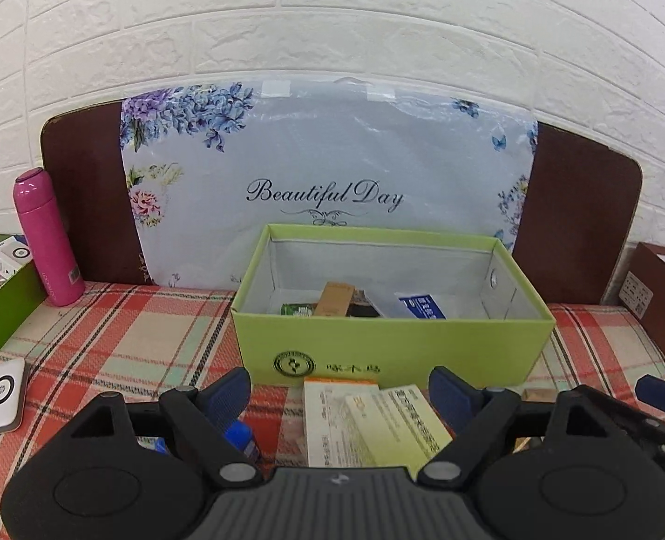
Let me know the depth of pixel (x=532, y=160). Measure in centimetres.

Approx. 34.3 centimetres.

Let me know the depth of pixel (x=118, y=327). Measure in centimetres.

Approx. 35.7 centimetres.

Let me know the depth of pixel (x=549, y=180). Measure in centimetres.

Approx. 35.4 centimetres.

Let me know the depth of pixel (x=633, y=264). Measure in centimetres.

Approx. 40.8 centimetres.

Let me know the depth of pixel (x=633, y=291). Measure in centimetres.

Approx. 40.5 centimetres.

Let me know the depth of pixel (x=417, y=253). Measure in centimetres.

Approx. 39.9 centimetres.

